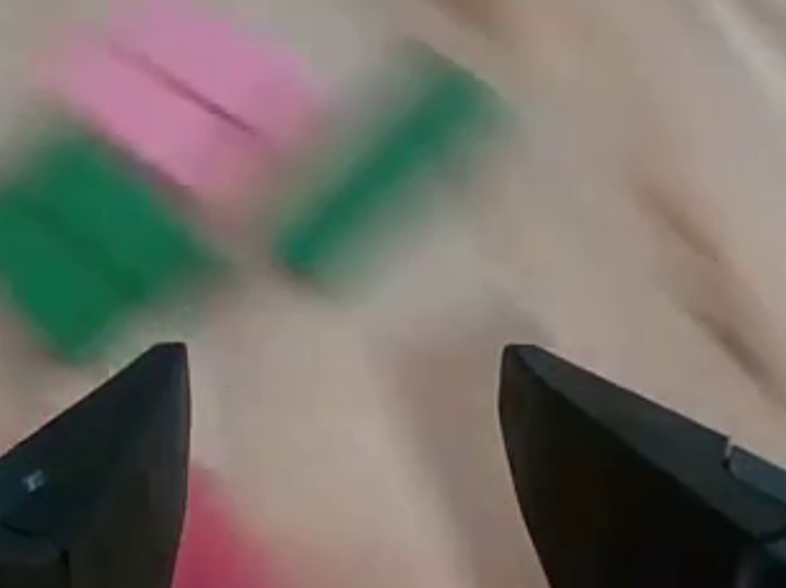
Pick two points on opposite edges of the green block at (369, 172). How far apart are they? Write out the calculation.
Real size ≈ 7.7 cm
Endpoints: (280, 256), (470, 77)
Size in the image = √((470 - 280)² + (256 - 77)²) = 261 px
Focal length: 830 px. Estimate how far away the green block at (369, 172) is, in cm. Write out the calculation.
Distance from the camera = focal length · real size / size in the image = 830 · 7.7 / 261 = 24.5 cm
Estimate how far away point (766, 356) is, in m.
0.187
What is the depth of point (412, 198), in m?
0.229
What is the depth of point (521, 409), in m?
0.099
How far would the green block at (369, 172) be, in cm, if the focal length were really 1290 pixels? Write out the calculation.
Distance from the camera = focal length · real size / size in the image = 1290 · 7.7 / 261 = 38.1 cm
